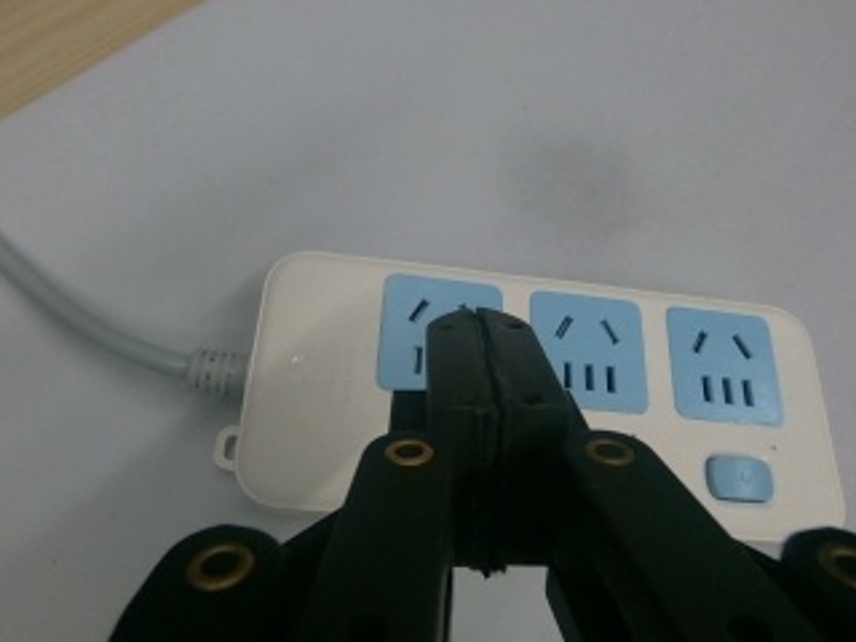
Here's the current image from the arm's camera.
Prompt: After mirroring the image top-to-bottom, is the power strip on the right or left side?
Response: right

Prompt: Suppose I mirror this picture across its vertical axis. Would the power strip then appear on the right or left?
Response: left

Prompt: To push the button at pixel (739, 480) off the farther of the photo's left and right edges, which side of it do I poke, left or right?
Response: right

